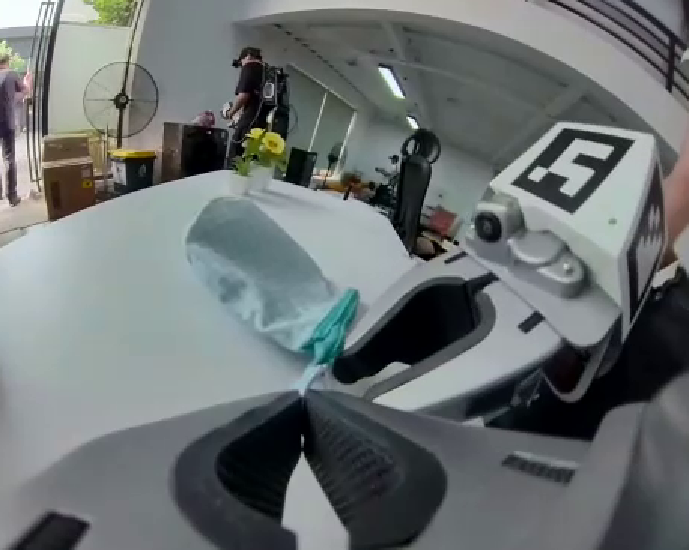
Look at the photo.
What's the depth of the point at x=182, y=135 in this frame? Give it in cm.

167.5 cm.

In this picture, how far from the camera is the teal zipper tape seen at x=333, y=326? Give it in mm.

174 mm.

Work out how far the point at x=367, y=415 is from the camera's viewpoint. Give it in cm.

7.6 cm.

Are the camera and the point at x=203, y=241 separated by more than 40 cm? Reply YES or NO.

NO.

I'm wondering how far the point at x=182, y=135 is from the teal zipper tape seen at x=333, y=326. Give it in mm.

2589 mm.

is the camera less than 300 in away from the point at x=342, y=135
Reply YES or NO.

YES.

